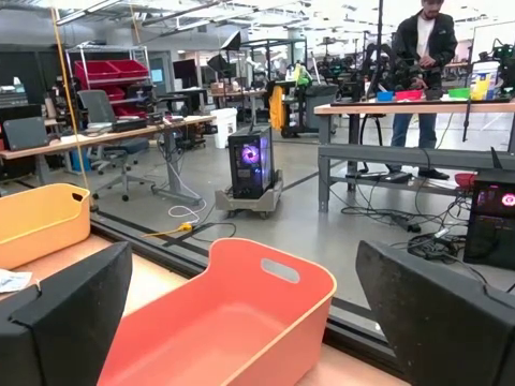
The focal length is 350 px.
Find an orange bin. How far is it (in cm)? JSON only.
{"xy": [231, 331], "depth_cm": 34.8}
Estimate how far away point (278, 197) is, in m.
2.75
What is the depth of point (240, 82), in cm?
487.0
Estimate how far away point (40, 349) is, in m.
0.06
